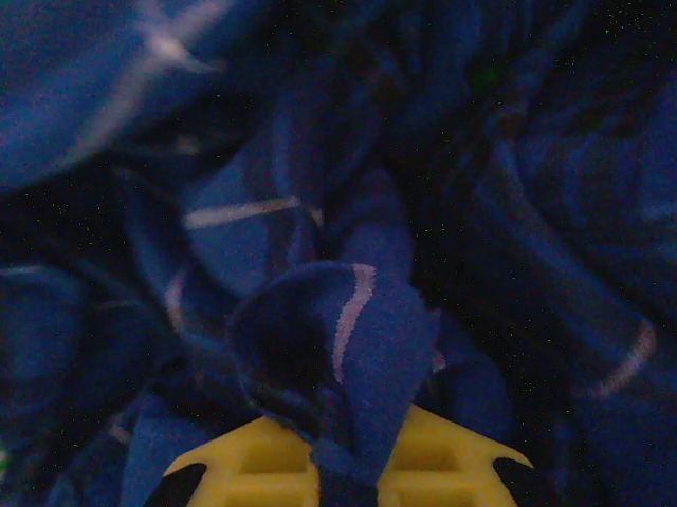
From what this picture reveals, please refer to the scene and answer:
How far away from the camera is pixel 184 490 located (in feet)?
0.185

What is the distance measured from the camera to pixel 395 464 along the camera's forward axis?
7.2cm

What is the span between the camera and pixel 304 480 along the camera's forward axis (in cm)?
5.8

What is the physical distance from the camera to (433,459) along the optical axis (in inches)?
2.74

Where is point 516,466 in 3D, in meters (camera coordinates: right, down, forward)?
(0.026, 0.031, 0.060)

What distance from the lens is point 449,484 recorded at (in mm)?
58

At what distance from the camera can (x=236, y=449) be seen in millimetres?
67

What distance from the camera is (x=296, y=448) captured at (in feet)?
0.230

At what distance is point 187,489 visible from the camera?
5.7 cm

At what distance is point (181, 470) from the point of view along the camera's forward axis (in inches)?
2.41
